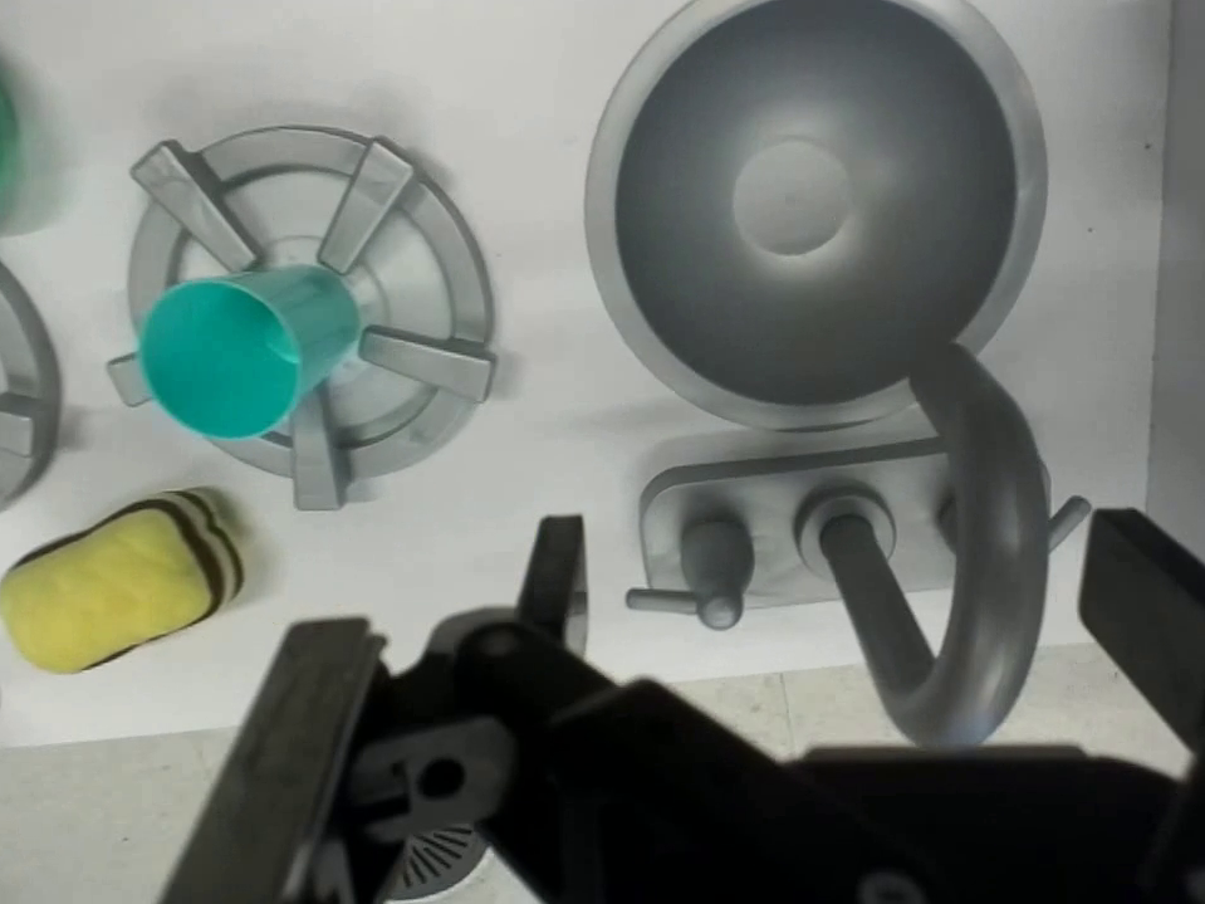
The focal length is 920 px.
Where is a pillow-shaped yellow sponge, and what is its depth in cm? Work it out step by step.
Location: (111, 582)
Endpoints: (96, 523), (149, 641)
Size in pixels = sqrt((149 - 96)^2 + (641 - 523)^2) = 129 px
Real size ≈ 4.9 cm
Distance from the camera = focal length * real size / size in pixels = 920 * 4.9 / 129 = 34.9 cm
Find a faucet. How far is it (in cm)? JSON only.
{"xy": [1000, 566], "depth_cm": 18.3}
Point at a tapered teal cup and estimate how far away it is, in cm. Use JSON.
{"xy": [310, 318], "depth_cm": 30.1}
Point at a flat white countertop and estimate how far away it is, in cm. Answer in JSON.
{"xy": [549, 252], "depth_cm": 34.4}
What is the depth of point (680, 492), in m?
0.359
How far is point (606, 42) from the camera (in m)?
0.320
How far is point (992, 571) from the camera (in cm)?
18.3
